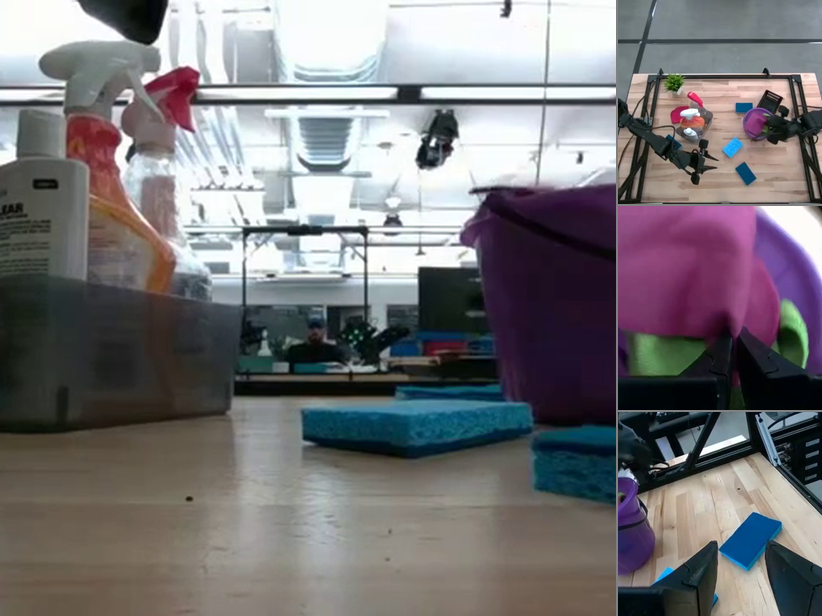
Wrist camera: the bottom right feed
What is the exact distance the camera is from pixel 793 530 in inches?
12.54

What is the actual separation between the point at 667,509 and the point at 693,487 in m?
0.099

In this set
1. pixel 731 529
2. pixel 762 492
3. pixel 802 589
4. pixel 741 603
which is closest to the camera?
pixel 802 589

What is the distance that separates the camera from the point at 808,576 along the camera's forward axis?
0.063 m

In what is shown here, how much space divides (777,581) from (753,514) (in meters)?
0.270

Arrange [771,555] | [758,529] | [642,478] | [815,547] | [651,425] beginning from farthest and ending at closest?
[651,425] → [642,478] → [758,529] → [815,547] → [771,555]

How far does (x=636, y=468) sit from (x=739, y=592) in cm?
45.5

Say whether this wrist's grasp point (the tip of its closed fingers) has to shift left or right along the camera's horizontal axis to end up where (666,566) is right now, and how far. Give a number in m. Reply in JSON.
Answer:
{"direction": "left", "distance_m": 0.111}

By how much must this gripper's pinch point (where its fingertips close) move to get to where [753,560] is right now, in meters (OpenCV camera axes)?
(0.038, 0.052, 0.175)

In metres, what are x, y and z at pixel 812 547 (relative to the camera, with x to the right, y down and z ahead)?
(0.146, 0.053, 0.284)

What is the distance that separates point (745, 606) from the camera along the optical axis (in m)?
0.249

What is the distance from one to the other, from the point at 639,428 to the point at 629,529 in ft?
2.630

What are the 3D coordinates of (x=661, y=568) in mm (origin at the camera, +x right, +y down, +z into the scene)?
(-106, 99, 338)

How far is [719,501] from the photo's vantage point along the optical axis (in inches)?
17.24

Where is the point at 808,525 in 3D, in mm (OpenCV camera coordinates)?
(156, 20, 317)

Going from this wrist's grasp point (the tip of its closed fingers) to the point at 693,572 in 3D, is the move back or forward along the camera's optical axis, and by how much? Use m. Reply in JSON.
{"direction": "back", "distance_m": 0.042}

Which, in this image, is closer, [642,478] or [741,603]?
[741,603]

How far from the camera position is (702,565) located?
7.3 centimetres

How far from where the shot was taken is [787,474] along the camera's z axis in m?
0.442

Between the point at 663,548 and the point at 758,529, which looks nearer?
the point at 758,529

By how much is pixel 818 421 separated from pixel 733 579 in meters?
0.559

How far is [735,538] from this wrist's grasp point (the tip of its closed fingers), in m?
0.214

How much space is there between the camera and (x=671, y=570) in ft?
1.015

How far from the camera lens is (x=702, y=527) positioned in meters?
0.387

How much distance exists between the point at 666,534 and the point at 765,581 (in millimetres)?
234

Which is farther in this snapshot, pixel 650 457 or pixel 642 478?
pixel 642 478

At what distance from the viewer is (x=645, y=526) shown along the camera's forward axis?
0.331 meters
